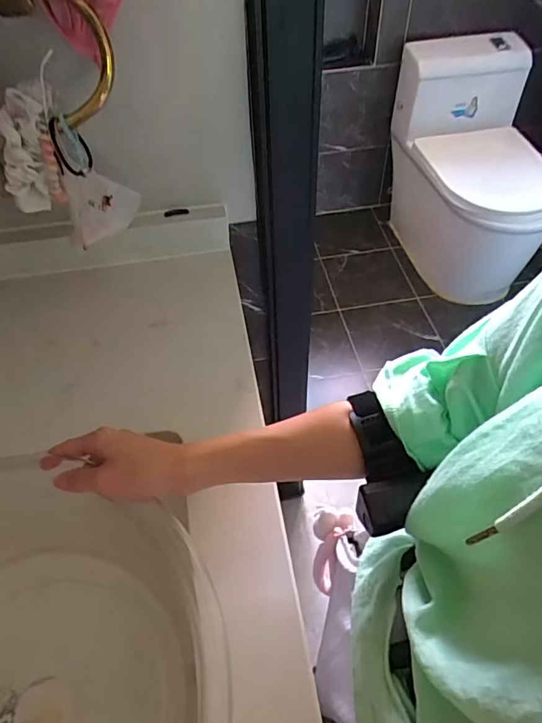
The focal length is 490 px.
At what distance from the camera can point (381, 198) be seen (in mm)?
2345

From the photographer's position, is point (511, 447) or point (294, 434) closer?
point (511, 447)

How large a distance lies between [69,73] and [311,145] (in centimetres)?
88.2

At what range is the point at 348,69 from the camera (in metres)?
1.877

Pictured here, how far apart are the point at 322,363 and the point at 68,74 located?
129.7cm

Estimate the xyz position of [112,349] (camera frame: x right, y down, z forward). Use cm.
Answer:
(-18.1, -1.4, 55.8)

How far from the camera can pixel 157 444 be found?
378mm

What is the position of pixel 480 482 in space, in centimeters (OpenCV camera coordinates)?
(10.4, 6.0, 24.3)

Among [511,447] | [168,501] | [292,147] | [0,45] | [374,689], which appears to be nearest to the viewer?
[511,447]

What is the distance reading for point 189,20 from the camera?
1.593 ft

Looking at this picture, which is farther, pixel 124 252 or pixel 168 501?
pixel 124 252

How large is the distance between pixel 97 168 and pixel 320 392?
1257 millimetres

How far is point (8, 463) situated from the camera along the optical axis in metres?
0.449

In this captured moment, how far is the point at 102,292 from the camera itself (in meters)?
0.597

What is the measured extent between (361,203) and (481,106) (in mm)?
623

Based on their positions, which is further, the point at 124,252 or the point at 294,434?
the point at 124,252

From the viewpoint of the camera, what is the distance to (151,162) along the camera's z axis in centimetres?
58.4

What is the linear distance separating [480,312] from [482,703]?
1755 mm

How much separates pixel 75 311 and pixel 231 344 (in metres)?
0.195

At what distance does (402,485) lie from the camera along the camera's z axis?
0.344 meters

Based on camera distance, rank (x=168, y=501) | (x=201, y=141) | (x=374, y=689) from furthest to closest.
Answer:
1. (x=201, y=141)
2. (x=168, y=501)
3. (x=374, y=689)

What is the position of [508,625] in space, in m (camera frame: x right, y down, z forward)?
(0.111, 0.123, 0.228)

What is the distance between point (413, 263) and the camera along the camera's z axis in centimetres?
191.0
